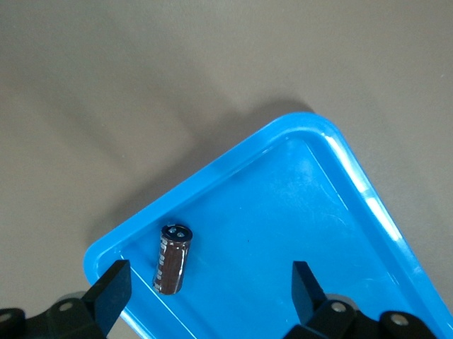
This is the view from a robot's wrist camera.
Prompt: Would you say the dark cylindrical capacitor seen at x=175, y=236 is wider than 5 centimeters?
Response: No

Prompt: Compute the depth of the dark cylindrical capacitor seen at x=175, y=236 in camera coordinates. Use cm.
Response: Close to 24.8 centimeters.

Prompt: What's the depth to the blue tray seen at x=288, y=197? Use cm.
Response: The camera is 24.9 centimeters from the blue tray seen at x=288, y=197.

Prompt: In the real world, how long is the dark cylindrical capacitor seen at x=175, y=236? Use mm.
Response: I'd put the dark cylindrical capacitor seen at x=175, y=236 at 66 millimeters.

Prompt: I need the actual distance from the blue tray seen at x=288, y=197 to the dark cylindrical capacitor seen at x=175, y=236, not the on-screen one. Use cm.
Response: 10.8 centimeters or so.

